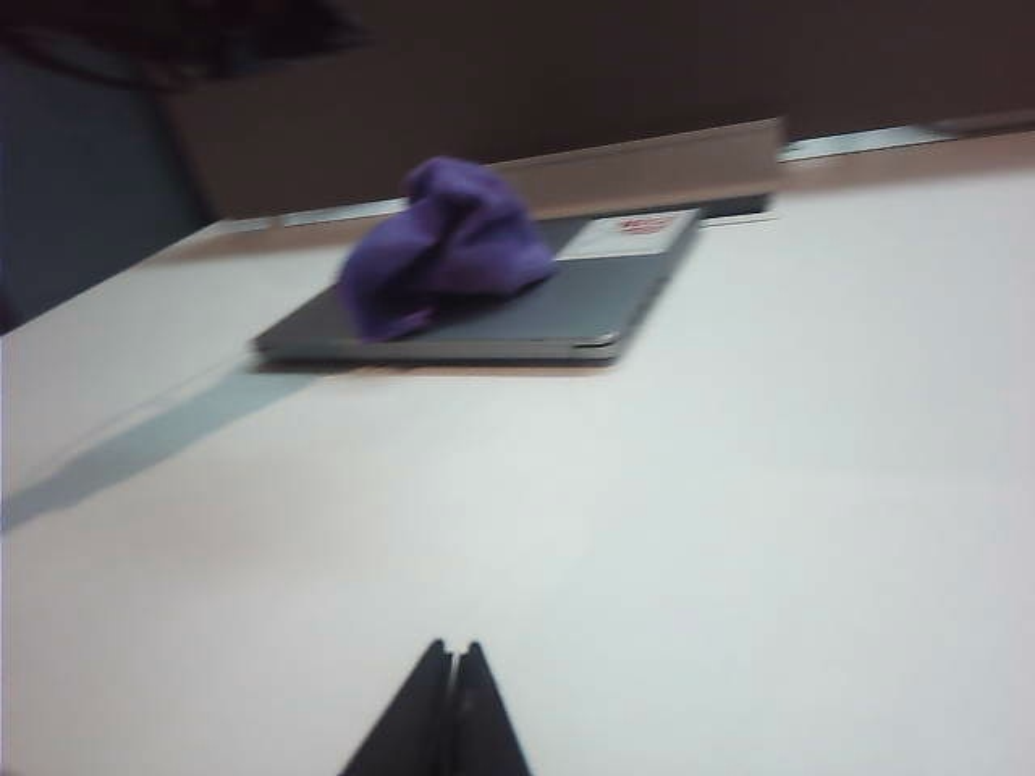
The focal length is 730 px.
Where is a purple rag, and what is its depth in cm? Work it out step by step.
Pixel: (464, 238)
Opposite edges: (340, 295), (519, 201)
Span in pixels = √((519 - 340)² + (295 - 201)²) = 202 px
True span ≈ 14.9 cm
Distance from the camera = focal length × true span / span in pixels = 730 × 14.9 / 202 = 53.8 cm
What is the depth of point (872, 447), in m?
0.341
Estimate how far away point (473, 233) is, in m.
0.533
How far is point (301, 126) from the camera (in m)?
0.907
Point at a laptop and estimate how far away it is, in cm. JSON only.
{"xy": [579, 316], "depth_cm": 49.3}
